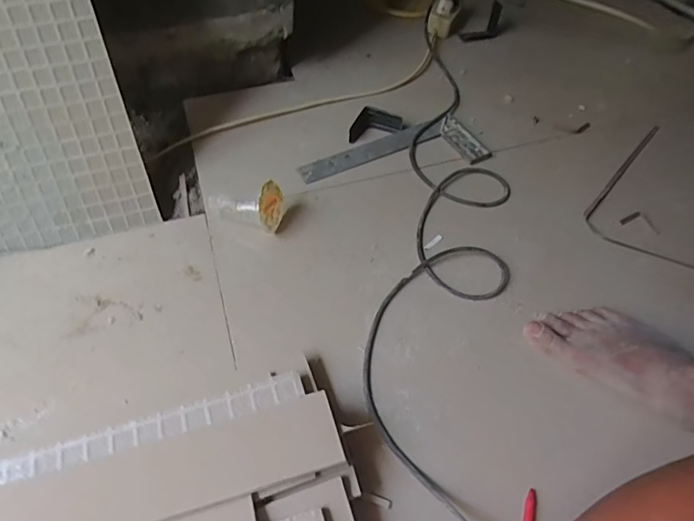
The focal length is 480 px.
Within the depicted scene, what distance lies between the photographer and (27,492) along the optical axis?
1.521 ft

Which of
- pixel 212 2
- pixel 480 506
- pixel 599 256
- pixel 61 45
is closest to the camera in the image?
pixel 480 506

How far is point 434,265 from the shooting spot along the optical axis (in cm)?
69.0

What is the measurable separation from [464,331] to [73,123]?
1.996ft

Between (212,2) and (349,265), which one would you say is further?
(212,2)

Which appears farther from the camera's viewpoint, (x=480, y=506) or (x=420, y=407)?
(x=420, y=407)

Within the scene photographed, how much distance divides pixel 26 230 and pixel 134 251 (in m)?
0.179

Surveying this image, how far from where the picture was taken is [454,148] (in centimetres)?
83.4

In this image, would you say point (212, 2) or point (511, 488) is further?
point (212, 2)

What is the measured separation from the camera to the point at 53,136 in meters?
0.679

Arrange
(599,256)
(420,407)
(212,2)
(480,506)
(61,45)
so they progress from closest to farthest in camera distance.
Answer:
(480,506), (420,407), (61,45), (599,256), (212,2)

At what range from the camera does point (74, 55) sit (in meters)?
0.647

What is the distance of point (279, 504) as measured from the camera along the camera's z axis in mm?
462

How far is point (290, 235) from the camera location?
28.36 inches

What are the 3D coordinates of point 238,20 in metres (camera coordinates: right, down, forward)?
(-0.182, -0.404, 0.815)

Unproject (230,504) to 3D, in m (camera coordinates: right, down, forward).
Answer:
(-0.110, 0.229, 0.455)

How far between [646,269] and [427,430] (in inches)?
16.05

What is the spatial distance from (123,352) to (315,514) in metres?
0.319

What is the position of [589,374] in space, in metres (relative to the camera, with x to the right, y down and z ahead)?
(0.285, 0.134, 0.568)

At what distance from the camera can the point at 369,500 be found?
504 millimetres

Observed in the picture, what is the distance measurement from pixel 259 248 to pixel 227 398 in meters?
0.259

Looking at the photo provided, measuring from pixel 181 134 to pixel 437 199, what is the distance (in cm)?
45.9

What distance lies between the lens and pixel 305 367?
567mm
